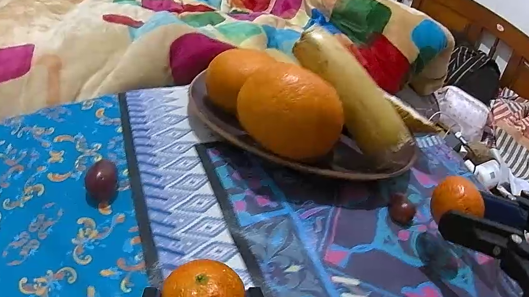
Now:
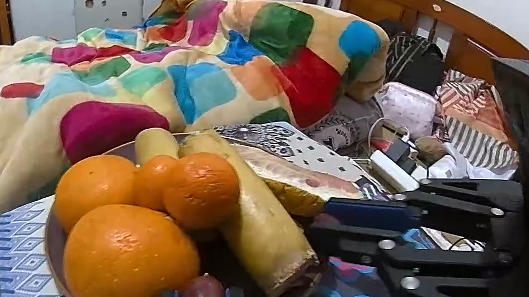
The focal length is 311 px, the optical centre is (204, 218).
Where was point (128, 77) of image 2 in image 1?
[224, 27]
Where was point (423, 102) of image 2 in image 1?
[477, 109]
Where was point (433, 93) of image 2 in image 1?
[487, 104]
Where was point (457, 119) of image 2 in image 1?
[506, 132]
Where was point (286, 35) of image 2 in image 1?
[365, 21]
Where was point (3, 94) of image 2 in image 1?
[105, 19]
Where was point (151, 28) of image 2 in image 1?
out of view
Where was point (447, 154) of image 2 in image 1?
[493, 158]
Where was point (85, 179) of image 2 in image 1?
[240, 57]
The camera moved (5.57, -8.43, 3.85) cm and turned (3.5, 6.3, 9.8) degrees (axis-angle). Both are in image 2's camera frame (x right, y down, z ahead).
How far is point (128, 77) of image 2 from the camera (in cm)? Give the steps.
Match in image 1: (224, 27)
Lens distortion: too large to triangulate
Depth by eye: about 49.9 cm
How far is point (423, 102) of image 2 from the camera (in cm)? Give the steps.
Match in image 1: (477, 109)
Lens distortion: too large to triangulate
Depth by eye: about 69.2 cm
